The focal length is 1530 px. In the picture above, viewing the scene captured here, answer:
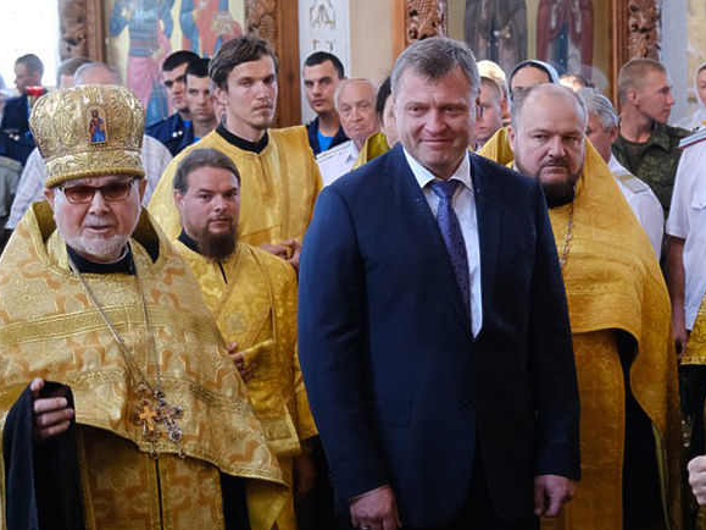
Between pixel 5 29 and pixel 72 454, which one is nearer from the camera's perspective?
pixel 72 454

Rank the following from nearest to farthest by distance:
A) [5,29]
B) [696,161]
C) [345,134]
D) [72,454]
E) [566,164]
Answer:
[72,454]
[566,164]
[696,161]
[345,134]
[5,29]

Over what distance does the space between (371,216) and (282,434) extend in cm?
109

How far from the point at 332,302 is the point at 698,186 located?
245 centimetres

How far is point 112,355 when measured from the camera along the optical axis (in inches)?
154

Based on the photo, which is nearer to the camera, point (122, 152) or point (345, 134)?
point (122, 152)

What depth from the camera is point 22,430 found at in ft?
11.7

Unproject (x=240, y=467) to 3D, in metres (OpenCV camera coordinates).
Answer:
(-0.30, 0.53, 4.08)

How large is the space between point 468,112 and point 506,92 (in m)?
3.79

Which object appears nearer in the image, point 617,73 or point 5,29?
point 617,73

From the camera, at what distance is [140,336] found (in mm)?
3960

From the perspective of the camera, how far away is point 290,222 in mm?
5956

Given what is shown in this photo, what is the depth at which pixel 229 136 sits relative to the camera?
6.12 meters

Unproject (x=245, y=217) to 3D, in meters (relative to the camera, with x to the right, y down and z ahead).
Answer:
(-0.41, -0.18, 5.92)

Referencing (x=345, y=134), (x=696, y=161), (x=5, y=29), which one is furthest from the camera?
(x=5, y=29)

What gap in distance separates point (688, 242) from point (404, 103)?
87.8 inches

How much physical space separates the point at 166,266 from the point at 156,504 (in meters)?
0.62

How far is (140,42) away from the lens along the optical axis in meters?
9.74

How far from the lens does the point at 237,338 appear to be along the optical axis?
187 inches

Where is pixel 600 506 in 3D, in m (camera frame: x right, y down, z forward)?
(0.78, 0.76, 4.79)

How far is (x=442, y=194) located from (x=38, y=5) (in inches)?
518

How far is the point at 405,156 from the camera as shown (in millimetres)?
3938

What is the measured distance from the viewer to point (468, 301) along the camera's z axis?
383 cm
